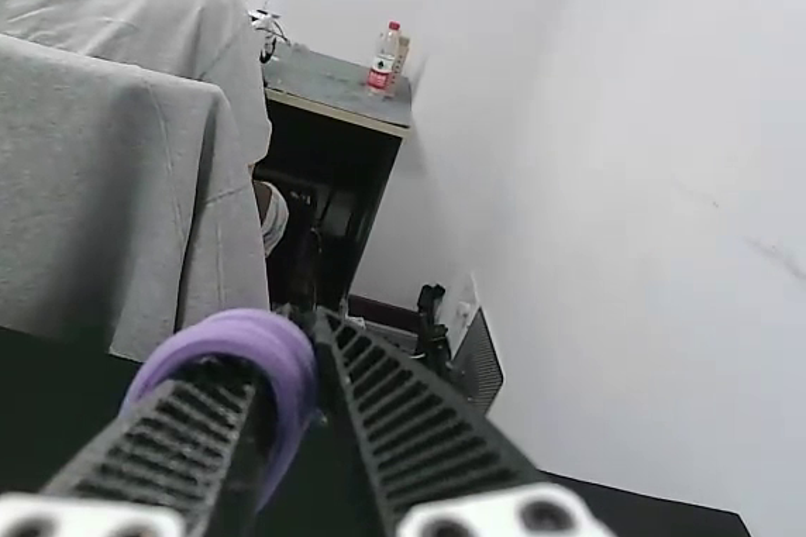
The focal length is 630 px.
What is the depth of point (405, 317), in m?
2.02
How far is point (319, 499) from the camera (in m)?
0.51
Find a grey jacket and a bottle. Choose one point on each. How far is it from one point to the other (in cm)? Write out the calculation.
Grey jacket: pixel (103, 226), depth ≈ 71.4 cm
Bottle: pixel (388, 47), depth ≈ 181.8 cm
Gap in the image plane ≈ 61.7 cm
Depth gap = 181.8 - 71.4 = 110.4 cm
Distance = √(gap in the image plane² + depth gap²) = √(61.7² + 110.4²) = 126.5 cm
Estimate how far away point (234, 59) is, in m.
0.92
